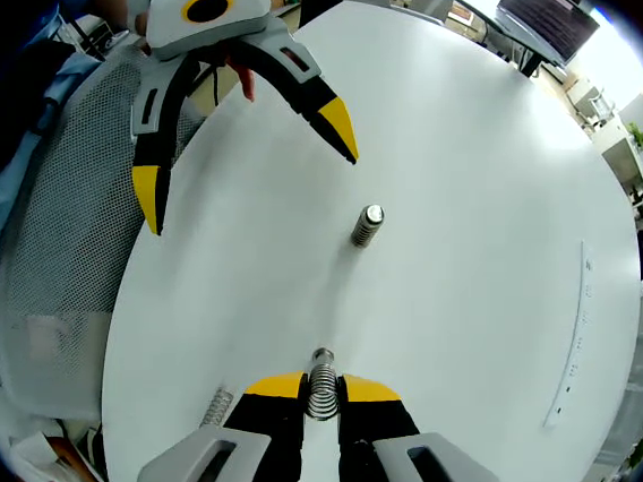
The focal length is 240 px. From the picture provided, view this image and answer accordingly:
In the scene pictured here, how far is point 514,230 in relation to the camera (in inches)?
8.40

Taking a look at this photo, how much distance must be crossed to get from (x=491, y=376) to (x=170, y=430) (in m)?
0.337

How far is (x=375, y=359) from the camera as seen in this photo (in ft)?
0.586

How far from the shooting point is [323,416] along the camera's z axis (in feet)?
0.263

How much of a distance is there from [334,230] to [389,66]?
0.277 meters

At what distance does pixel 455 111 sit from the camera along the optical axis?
257 mm

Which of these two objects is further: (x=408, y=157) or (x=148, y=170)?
(x=408, y=157)

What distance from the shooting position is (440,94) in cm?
26.5

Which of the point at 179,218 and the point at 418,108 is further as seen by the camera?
the point at 418,108

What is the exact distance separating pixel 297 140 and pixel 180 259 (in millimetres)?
164

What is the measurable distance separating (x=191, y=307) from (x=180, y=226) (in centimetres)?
7.9

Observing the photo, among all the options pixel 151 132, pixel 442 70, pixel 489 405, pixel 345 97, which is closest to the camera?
pixel 151 132

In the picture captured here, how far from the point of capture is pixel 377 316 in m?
0.188

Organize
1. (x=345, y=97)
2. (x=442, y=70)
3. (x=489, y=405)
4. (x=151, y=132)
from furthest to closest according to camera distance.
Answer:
1. (x=442, y=70)
2. (x=345, y=97)
3. (x=489, y=405)
4. (x=151, y=132)

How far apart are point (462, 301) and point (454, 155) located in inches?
6.38

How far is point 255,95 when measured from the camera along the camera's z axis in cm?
25.1

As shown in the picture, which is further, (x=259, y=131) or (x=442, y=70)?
(x=442, y=70)

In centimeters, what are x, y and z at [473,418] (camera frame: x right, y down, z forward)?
(16.0, 17.8, 15.9)

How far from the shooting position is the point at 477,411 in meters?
0.161

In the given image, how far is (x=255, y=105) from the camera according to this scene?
0.246 metres

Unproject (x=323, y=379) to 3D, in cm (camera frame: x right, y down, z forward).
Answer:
(0.1, 6.5, 9.9)

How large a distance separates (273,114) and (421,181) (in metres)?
0.175

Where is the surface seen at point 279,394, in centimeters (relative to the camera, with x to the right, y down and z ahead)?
(-1.6, 5.8, 7.7)
